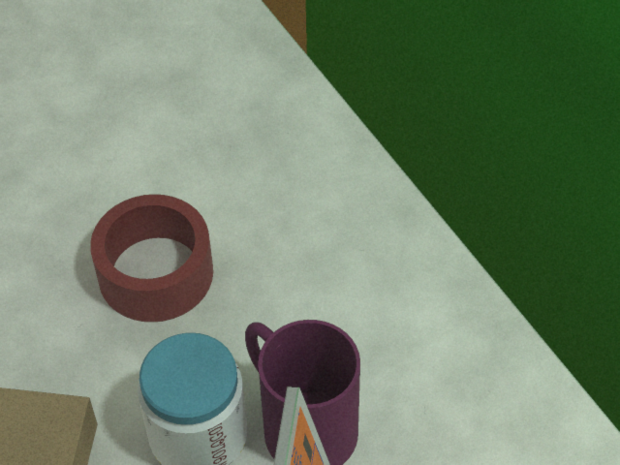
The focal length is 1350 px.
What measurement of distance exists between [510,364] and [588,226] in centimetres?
37.6

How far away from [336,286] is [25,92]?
14.67 inches

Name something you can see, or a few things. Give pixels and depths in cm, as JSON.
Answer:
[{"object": "jar", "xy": [193, 401], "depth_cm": 98.6}, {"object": "mug", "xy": [318, 376], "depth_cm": 107.5}]

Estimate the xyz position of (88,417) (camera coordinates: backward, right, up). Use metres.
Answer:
(-1.053, -0.172, -0.144)

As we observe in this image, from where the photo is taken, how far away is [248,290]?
116.1 cm

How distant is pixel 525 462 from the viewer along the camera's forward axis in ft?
3.483

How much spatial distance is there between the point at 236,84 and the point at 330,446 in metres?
0.420

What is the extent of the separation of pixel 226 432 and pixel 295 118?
369 mm

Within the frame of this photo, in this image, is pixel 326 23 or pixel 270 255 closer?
pixel 270 255

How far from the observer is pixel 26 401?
1048 mm

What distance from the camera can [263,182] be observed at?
123.0cm

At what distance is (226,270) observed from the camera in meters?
1.173

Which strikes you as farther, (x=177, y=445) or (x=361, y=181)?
(x=361, y=181)

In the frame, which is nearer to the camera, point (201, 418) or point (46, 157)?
point (201, 418)

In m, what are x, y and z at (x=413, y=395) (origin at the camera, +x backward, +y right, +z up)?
(-1.098, 0.084, -0.133)

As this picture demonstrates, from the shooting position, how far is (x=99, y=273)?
44.17 inches

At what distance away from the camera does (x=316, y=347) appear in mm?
1040

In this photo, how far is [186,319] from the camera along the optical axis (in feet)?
3.755
